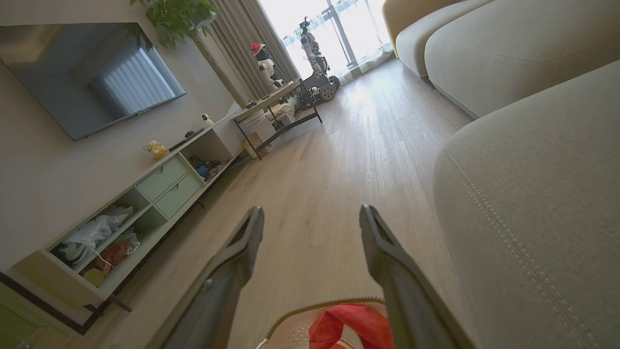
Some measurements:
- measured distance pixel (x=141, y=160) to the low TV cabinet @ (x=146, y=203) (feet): 2.0
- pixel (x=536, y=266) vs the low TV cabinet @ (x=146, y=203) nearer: pixel (x=536, y=266)
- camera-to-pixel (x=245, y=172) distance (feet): 7.7
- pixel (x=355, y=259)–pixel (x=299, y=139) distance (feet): 5.6
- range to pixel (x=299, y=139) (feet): 7.6
